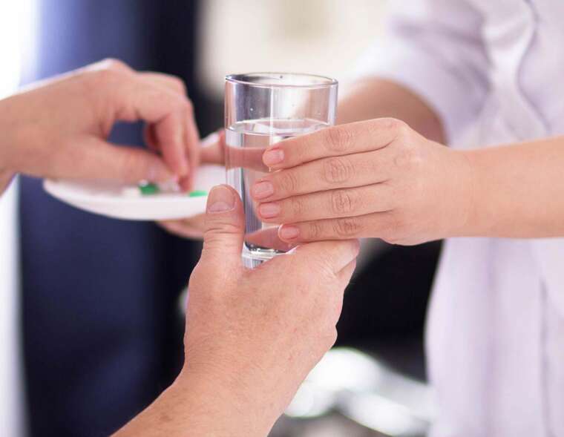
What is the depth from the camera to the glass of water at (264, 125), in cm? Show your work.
Opposite edges: (259, 72), (259, 264)
Physical span across the view ~ 12.1 cm
Apparent span = 264 - 72 = 192 px
Focal length ~ 1400 px
Depth = focal length * physical span / apparent span = 1400 * 12.1 / 192 = 88.2 cm
